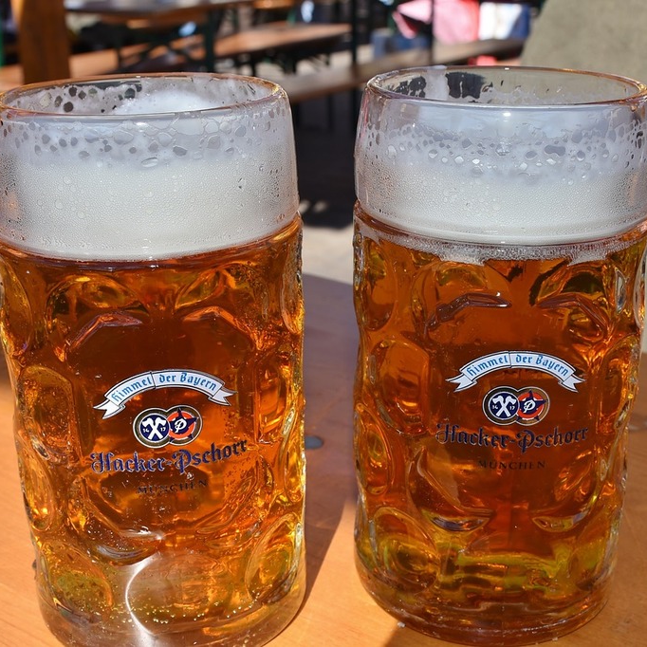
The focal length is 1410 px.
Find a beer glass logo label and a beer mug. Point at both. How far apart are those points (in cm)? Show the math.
Beer glass logo label: at (163, 382), depth: about 45.4 cm
Beer mug: at (498, 342), depth: about 46.9 cm
Gap across the image: about 11.0 cm
Depth gap = 46.9 - 45.4 = 1.5 cm
Total distance = sqrt(gap across the image^2 + depth gap^2) = sqrt(11.0^2 + 1.5^2) = 11.1 cm
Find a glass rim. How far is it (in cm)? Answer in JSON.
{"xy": [92, 81], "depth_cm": 50.7}
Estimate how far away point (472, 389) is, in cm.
47.3
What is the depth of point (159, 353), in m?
0.46
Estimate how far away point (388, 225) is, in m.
0.48
